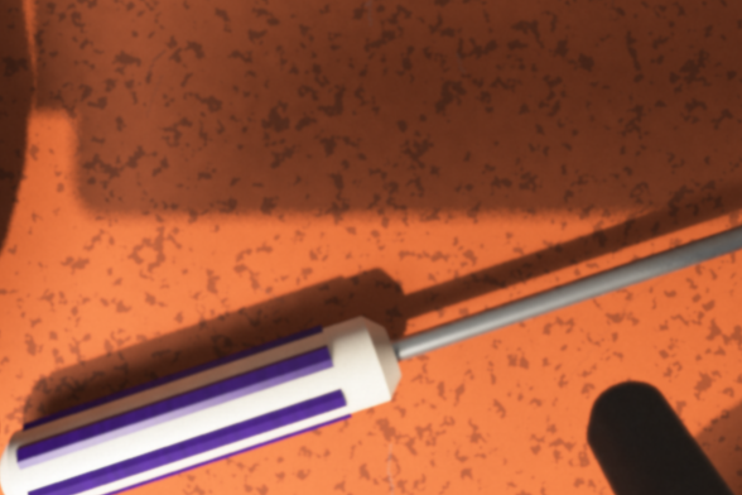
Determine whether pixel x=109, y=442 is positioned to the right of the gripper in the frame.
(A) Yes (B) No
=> B
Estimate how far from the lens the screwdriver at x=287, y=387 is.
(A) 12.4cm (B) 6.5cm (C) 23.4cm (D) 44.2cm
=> A
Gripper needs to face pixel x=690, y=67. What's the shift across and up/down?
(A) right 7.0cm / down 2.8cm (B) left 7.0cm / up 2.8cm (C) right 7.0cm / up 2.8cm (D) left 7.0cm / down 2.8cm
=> C
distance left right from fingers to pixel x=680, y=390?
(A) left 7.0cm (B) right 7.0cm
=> B
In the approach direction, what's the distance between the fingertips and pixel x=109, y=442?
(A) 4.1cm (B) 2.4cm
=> B
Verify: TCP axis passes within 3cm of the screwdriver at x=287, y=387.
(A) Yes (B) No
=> A
